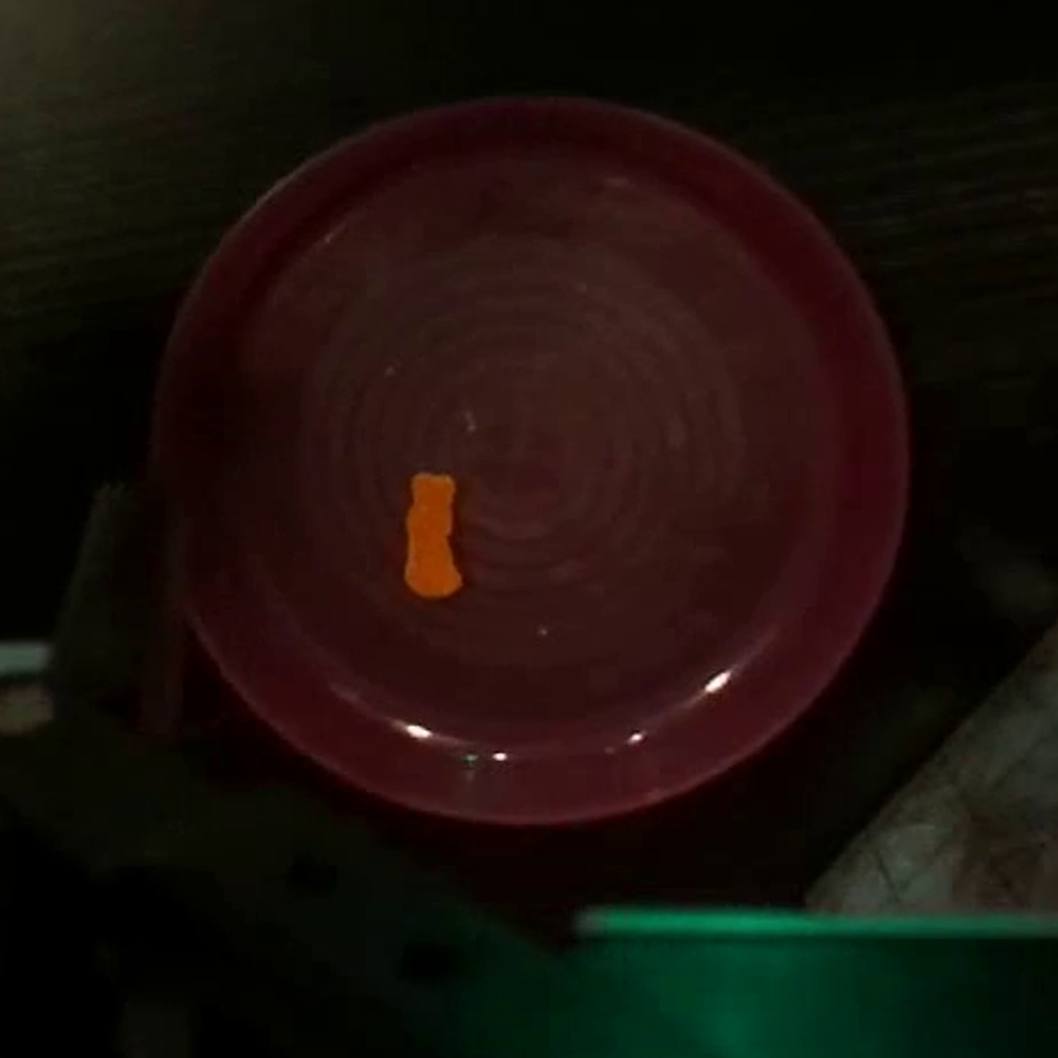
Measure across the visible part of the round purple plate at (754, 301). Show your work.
Actual span ≈ 18.2 cm
Edges: (475, 105), (590, 824)
Apparent span = √((590 − 475)² + (824 − 105)²) = 728 px
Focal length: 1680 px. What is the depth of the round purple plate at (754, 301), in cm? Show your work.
Distance from the camera = focal length × actual span / apparent span = 1680 × 18.2 / 728 = 42.0 cm
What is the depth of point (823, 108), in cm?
40.8
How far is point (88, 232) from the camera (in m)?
0.43
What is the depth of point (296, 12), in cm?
41.7
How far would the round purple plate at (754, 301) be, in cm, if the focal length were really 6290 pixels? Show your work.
Distance from the camera = focal length × actual span / apparent span = 6290 × 18.2 / 728 = 157.2 cm
